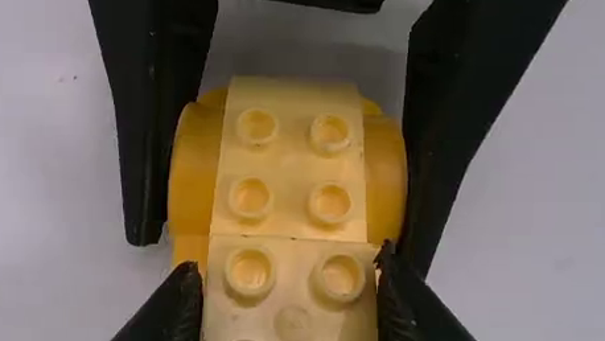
Taking horizontal pixel position as a number rising toward the right, does the pale yellow studded brick at pixel <291, 313> score higher than the yellow assembly?
Answer: no
To correct an aim that landed on the pale yellow studded brick at pixel <291, 313> when the yellow assembly was the target, which way in the image should it move, right or left?
Answer: right
Which of the yellow assembly or the pale yellow studded brick at pixel <291, 313> sits with a smaller gap to the image's upper border?
Answer: the yellow assembly
If your eyes travel up the frame, which of the yellow assembly or the pale yellow studded brick at pixel <291, 313> is the final one they meet?
Answer: the yellow assembly
